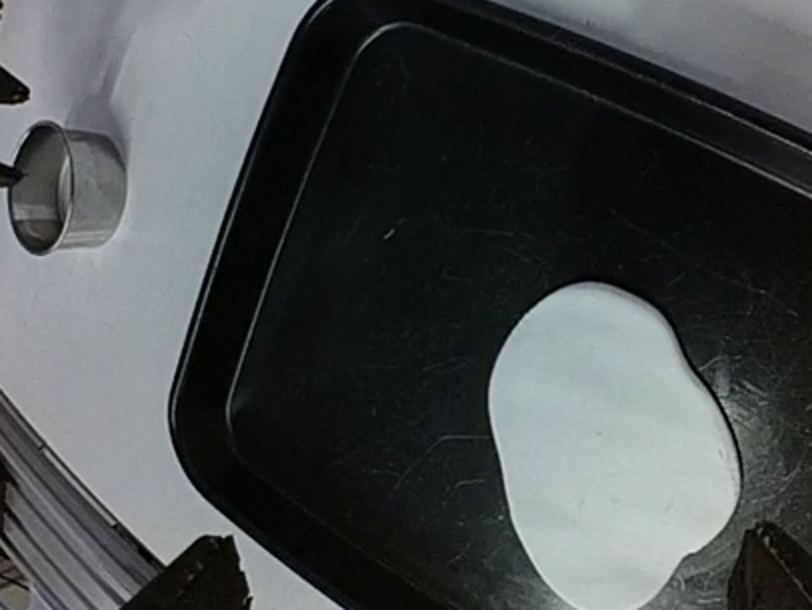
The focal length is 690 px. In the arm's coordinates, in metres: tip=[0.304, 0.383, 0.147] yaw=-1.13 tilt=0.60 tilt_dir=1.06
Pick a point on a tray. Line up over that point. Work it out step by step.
Tray: pixel (363, 147)
Where the gripper would land: (639, 382)
Offset right in the image ~ -0.110 m
Offset up in the image ~ 0.087 m
Image right, in the arm's axes = (cos(yaw), sin(yaw)) = (cos(-1.13), sin(-1.13)) = (0.427, -0.904)
Image up, in the arm's axes = (-sin(yaw), cos(yaw)) = (0.904, 0.427)
Move = offset right * image right + offset up * image up = -0.110 * (0.427, -0.904) + 0.087 * (0.904, 0.427) = (0.032, 0.137) m
New position = tip + move = (0.304, 0.383) + (0.032, 0.137) = (0.336, 0.520) m
Length of the move = sqrt(0.032**2 + 0.137**2) = 0.141 m
Already lined up (within 0.02 m)? 0.141 >= 0.02, so no
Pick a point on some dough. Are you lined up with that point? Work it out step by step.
Dough: pixel (613, 447)
Where the gripper would land: (639, 382)
Offset right in the image ~ -0.008 m
Offset up in the image ~ -0.025 m
Image right, in the arm's axes = (cos(yaw), sin(yaw)) = (cos(-1.13), sin(-1.13)) = (0.427, -0.904)
Image up, in the arm's axes = (-sin(yaw), cos(yaw)) = (0.904, 0.427)
Move = offset right * image right + offset up * image up = -0.008 * (0.427, -0.904) + (-0.025) * (0.904, 0.427) = (-0.026, -0.003) m
New position = tip + move = (0.304, 0.383) + (-0.026, -0.003) = (0.278, 0.380) m
Length of the move = sqrt((-0.026)**2 + (-0.003)**2) = 0.026 m
Lined up (within 0.02 m)? 0.026 >= 0.02, so no
